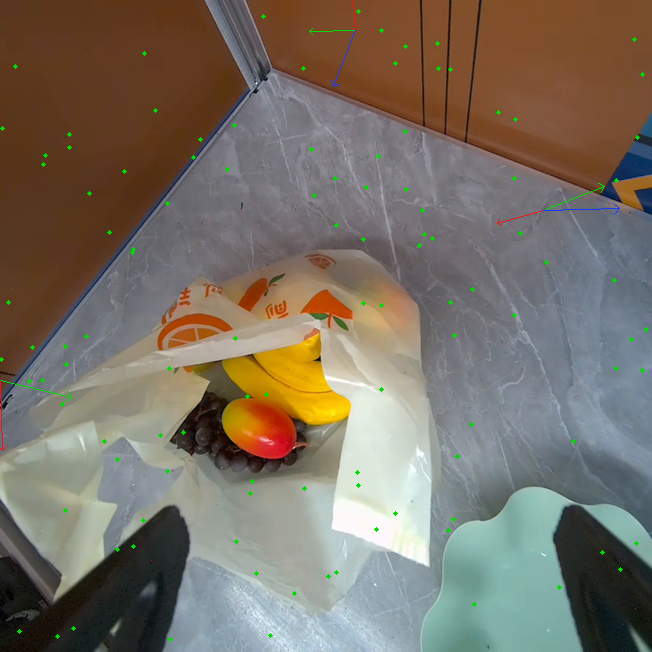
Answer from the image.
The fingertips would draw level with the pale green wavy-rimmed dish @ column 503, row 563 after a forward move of one hundred fifty-three millimetres.
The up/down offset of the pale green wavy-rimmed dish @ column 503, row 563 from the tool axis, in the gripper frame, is two hundred seventy-four millimetres down.
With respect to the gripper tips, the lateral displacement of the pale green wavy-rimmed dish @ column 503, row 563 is one hundred twenty-seven millimetres to the right.
